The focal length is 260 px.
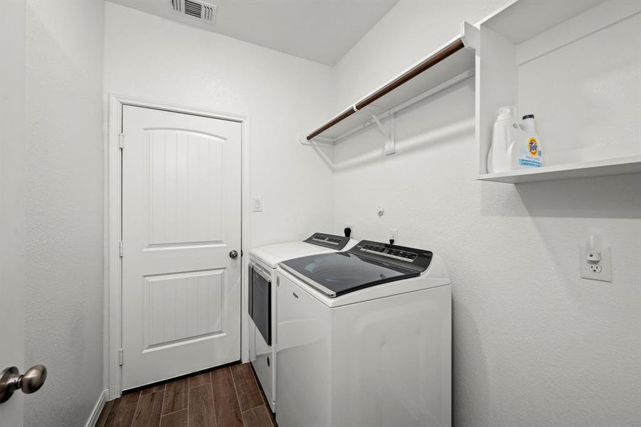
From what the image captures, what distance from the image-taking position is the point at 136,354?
5.91ft

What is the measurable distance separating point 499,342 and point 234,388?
5.52 ft

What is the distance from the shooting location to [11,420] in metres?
0.53

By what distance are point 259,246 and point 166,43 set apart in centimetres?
170

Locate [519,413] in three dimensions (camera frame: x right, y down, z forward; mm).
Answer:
(838, 843, 1076)

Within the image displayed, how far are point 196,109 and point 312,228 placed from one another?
1.37 meters

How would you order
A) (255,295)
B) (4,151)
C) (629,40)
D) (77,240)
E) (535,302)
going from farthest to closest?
(255,295) → (77,240) → (535,302) → (629,40) → (4,151)

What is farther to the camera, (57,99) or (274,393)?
(274,393)

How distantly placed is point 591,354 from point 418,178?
40.3 inches

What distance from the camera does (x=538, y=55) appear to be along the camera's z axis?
1.00m

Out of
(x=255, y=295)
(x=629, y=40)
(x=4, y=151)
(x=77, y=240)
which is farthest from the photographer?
(x=255, y=295)

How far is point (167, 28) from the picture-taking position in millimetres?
1923

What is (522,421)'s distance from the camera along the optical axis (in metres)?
1.07

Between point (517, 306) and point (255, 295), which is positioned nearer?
point (517, 306)

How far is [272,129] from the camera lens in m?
2.27

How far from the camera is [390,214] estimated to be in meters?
1.76

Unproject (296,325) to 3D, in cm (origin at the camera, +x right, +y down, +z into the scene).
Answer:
(-11, 53, 120)

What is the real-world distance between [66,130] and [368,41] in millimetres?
2020

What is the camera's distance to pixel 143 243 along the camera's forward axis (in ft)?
6.02

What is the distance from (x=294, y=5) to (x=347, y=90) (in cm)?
75

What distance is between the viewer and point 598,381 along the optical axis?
0.88 metres

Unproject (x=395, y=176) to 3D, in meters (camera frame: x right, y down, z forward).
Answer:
(0.51, -0.25, 1.71)
